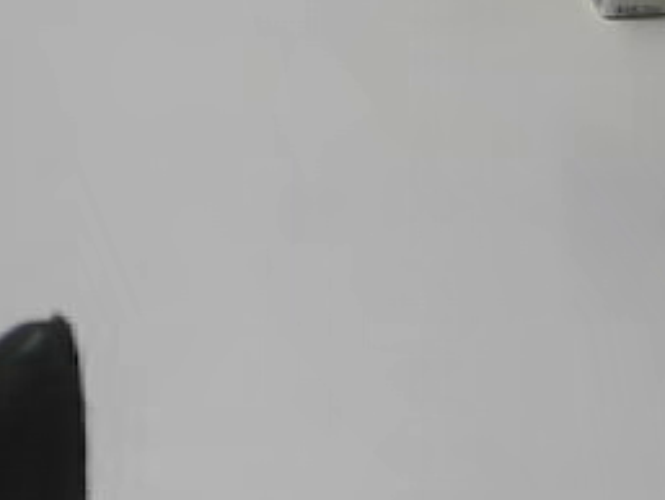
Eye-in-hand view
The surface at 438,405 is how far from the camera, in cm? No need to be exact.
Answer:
39 cm
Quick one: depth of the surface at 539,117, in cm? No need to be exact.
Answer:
45 cm
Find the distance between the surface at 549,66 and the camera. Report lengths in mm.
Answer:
469 mm
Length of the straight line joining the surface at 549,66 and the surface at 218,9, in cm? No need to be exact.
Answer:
13 cm
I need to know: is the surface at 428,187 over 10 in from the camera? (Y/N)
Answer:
Y
